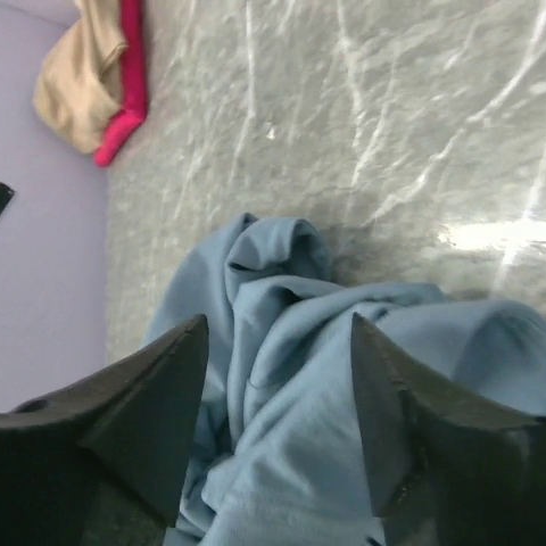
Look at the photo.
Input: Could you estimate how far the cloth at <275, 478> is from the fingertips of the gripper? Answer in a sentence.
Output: The straight-line distance between the gripper tips and the cloth at <275, 478> is 6.4 cm.
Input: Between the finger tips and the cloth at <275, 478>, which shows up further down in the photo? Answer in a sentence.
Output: In the photo, the cloth at <275, 478> appears further down.
